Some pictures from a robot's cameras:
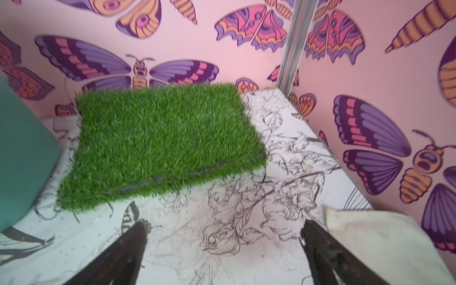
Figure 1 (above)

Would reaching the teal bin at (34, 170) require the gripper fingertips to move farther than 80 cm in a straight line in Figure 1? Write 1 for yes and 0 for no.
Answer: 0
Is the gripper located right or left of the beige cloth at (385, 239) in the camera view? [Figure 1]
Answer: Left.
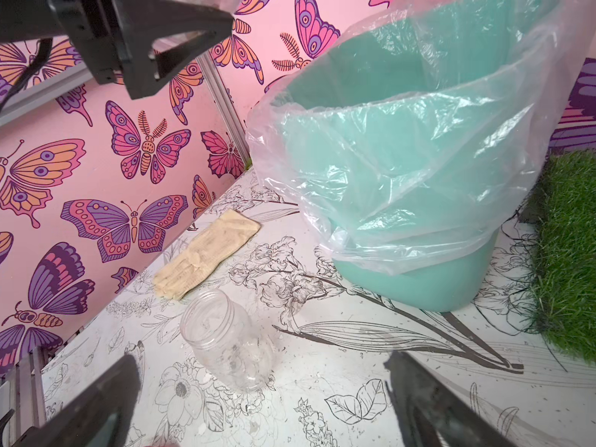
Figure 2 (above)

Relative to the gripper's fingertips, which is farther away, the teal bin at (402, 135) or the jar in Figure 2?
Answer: The jar.
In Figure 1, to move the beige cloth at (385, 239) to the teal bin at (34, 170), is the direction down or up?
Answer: Up.
